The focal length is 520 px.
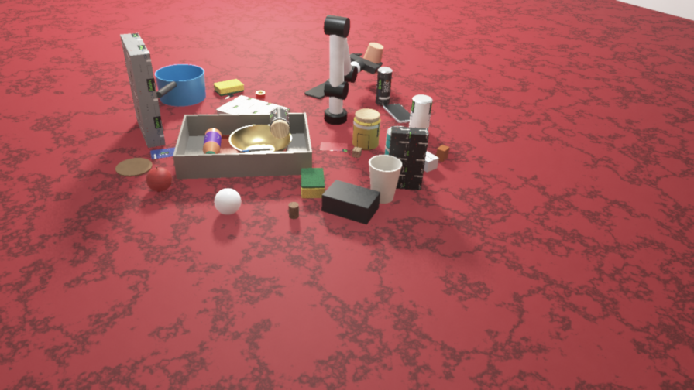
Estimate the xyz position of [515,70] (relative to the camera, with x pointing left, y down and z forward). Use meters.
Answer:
(-0.750, -0.557, 2.321)

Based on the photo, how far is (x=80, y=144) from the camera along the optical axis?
1605mm

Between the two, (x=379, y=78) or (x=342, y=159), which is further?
(x=379, y=78)

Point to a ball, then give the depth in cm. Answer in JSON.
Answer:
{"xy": [228, 201], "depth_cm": 129.4}

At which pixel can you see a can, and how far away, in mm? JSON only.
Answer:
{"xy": [383, 86], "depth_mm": 1890}

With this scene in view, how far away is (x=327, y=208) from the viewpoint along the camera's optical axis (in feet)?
4.440

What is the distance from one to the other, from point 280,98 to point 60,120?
2.437 feet

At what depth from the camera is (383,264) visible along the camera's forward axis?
47.40 inches

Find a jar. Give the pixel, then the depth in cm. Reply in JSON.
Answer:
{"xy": [366, 129], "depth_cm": 160.2}

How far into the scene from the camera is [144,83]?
1.497 metres

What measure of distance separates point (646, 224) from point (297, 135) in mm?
1044

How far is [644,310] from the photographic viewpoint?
111.6 centimetres

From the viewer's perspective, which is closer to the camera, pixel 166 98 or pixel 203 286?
pixel 203 286

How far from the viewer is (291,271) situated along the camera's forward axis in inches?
46.03

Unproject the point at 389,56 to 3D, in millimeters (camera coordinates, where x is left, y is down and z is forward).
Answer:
(-195, -641, 2404)

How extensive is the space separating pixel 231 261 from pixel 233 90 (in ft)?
3.159

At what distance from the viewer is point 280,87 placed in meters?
2.047

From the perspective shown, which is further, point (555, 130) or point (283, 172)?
point (555, 130)

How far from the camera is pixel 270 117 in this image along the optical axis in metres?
1.595

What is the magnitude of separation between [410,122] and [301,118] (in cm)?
36.4
